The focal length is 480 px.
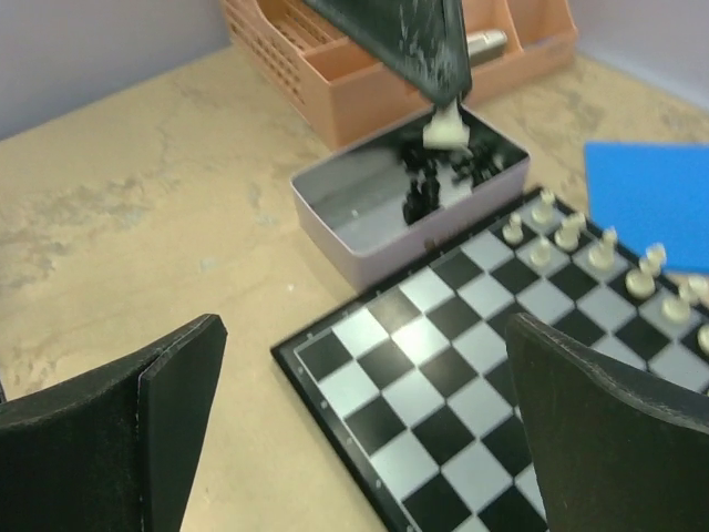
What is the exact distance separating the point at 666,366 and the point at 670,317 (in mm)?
40

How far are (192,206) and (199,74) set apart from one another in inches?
9.71

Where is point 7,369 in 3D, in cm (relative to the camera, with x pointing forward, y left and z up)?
(38.8, 27.8, -8.3)

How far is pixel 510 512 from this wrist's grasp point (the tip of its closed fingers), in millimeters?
200

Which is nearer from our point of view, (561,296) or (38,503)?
(38,503)

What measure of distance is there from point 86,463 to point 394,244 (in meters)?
0.31

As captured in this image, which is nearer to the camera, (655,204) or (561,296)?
(561,296)

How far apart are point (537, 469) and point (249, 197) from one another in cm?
41.3

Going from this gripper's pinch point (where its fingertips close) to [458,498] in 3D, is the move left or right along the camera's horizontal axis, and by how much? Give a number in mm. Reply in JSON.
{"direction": "right", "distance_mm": 59}

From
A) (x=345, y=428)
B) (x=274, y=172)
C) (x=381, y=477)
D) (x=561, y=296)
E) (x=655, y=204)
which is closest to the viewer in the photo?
(x=381, y=477)

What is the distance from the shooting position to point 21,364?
389 millimetres

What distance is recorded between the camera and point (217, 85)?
61.7 centimetres

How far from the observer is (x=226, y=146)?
0.54 m

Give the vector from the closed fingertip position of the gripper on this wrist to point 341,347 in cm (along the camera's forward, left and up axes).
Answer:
(20.4, 1.2, -4.2)

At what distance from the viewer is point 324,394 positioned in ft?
1.09

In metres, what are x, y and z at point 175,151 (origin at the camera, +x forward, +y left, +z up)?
(0.542, 0.199, 0.128)

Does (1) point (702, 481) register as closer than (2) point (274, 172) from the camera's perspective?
Yes

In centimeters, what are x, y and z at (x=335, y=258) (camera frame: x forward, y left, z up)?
(40.7, 1.6, 0.6)

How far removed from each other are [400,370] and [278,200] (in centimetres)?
22.5

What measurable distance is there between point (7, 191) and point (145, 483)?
1.817 ft

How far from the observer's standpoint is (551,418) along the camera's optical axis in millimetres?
112

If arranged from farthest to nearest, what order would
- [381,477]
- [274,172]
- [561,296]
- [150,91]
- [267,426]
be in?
1. [150,91]
2. [274,172]
3. [561,296]
4. [267,426]
5. [381,477]

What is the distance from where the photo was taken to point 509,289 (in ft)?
1.22

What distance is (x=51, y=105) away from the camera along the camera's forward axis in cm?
61.5

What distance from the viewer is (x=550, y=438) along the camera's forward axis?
11.2 centimetres

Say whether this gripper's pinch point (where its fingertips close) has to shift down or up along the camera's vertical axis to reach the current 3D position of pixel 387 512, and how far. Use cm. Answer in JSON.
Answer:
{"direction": "down", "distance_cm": 12.9}

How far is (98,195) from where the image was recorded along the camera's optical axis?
0.51 metres
